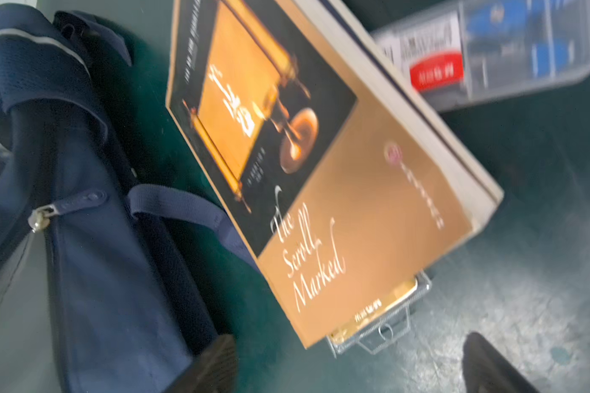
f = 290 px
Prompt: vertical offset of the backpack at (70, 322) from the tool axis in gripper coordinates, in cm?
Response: Down by 8.0 centimeters

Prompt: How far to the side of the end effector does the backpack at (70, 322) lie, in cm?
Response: Left by 19.2 centimeters

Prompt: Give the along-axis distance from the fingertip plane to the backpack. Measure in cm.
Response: 8.1 centimeters

